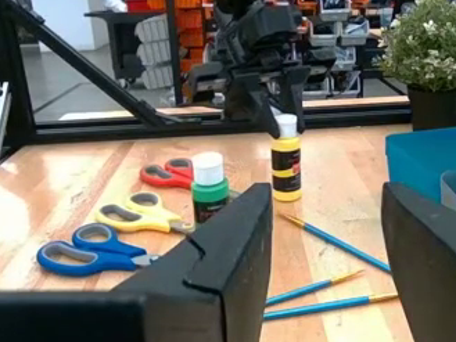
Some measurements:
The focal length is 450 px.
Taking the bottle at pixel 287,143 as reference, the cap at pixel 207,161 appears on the left side in the photo.
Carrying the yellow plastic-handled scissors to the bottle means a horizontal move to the right in the frame.
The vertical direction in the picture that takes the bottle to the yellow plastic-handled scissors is down.
